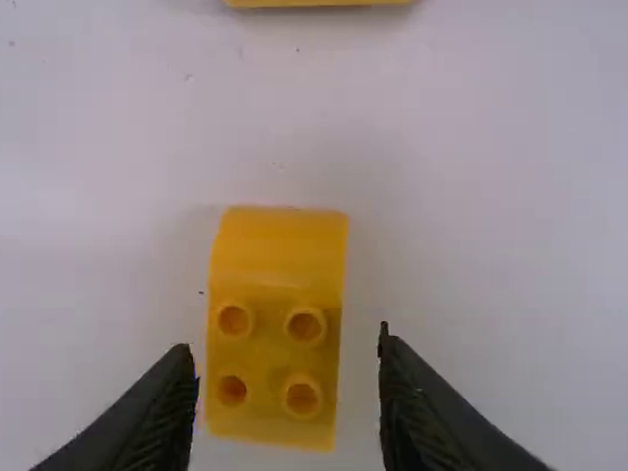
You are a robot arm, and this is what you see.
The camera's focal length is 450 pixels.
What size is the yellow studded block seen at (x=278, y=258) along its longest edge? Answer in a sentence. At its longest, the yellow studded block seen at (x=278, y=258) measures roughly 2.2 inches.
